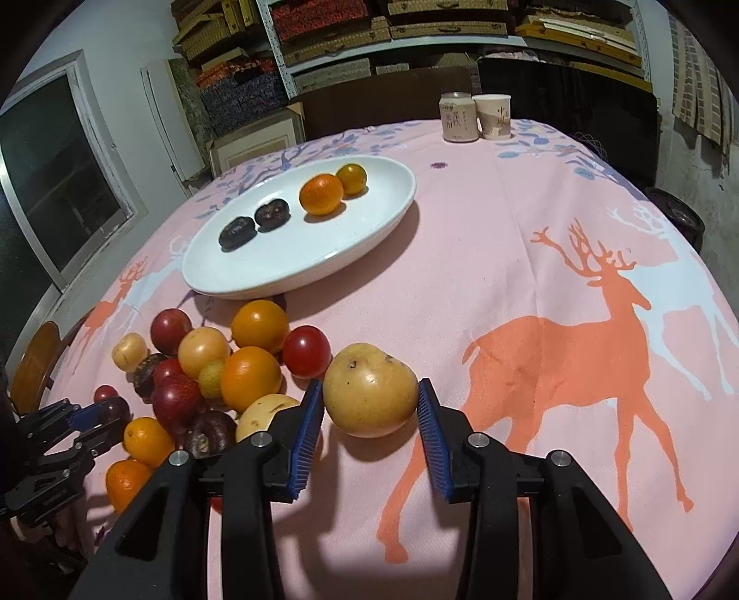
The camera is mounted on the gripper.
Operator: Determine whether the fruit near (370,392) is narrower than 20 millimetres. Answer yes or no.
Robot: No.
Operator: Depth reading at the cup near (493,107)? Give it in mm. No need to be exact. Just the number.
Robot: 354
Operator: How much is the distance from the cup near (493,107) to the fruit near (370,392)? Give it in mm. No need to be exact. Just the number.
Robot: 501
Operator: Is the fruit near (370,392) nearer the camera than the plate near (309,249), or is it the reverse?
Robot: fruit
Operator: Can you tell how far the large orange near (250,375) is from the camera? Give it in mm. No need to be exact. Just the number.
Robot: 142
